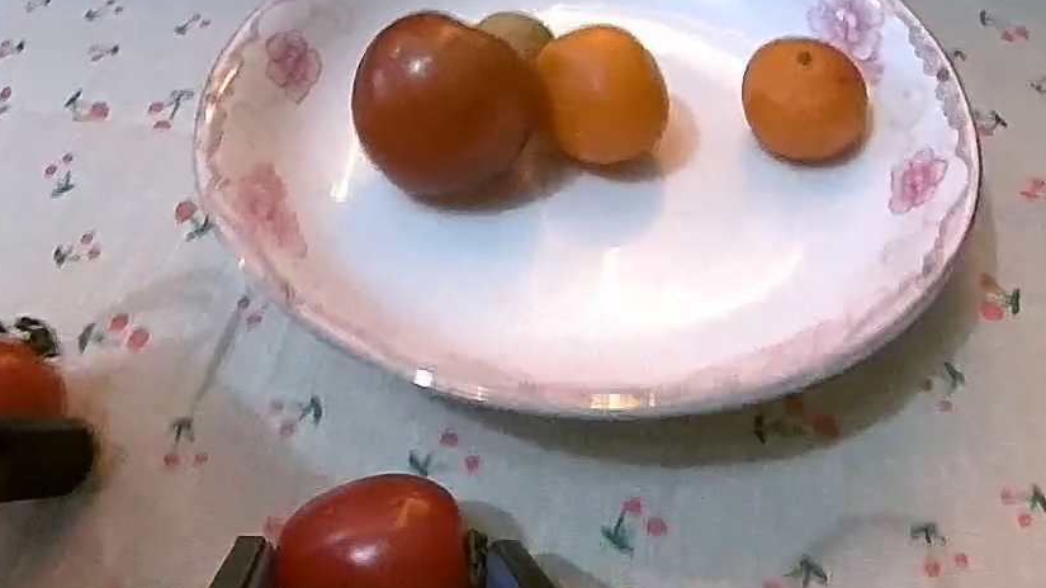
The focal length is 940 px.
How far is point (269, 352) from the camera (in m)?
0.211
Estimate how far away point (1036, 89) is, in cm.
22.9
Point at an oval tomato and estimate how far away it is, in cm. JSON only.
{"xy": [373, 558], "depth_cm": 13.2}
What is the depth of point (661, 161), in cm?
22.1
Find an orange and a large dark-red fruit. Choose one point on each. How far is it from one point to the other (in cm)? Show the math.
Orange: pixel (602, 95), depth ≈ 20.5 cm
Large dark-red fruit: pixel (440, 123), depth ≈ 19.9 cm
Gap in the image plane ≈ 3.9 cm
Depth gap = 20.5 - 19.9 = 0.6 cm
Straight-line distance = √(gap in the image plane² + depth gap²) = √(3.9² + 0.6²) = 3.9 cm
